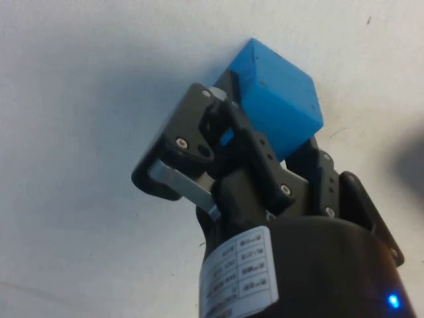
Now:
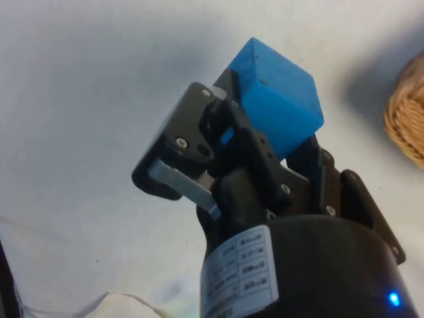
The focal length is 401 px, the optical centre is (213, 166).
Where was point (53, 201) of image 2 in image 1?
[47, 262]
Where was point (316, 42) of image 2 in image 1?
[364, 110]
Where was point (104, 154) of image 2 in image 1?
[104, 218]
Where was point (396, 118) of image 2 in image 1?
out of view
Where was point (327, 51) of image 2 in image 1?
[377, 120]
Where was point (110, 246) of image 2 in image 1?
[111, 306]
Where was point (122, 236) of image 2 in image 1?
[125, 296]
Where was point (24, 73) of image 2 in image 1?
[11, 136]
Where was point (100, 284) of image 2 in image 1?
out of view
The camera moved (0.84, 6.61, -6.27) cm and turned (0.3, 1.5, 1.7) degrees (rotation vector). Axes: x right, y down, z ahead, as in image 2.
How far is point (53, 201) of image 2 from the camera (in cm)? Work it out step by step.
Same point in image 1: (47, 262)
Lens distortion: small
Without the rotation = (47, 262) rotated by (-0.3, -1.5, -1.7) degrees = (37, 270)
Shift in y = 270 − 201 = 69 px
Pixels from centre = 270 − 166 = 104 px
Depth = (focal length × move down − pixels from centre × move ahead) ÷ shift = (401 × 6.61 − 104 × (-6.27)) ÷ 69 = (2650.61 − (-652.08)) ÷ 69 = 3302.69 ÷ 69 = 47.9 cm
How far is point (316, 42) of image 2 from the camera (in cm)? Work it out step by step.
Same point in image 1: (364, 110)
Lens distortion: small
Without the rotation = (364, 110) rotated by (-0.3, -1.5, -1.7) degrees = (350, 108)
Shift in y = 108 − 42 = 66 px
Pixels from centre = 108 − 166 = -58 px
Depth = (focal length × move down − pixels from centre × move ahead) ÷ shift = (401 × 6.61 − (-58) × (-6.27)) ÷ 66 = (2650.61 − 363.66) ÷ 66 = 2286.95 ÷ 66 = 34.7 cm
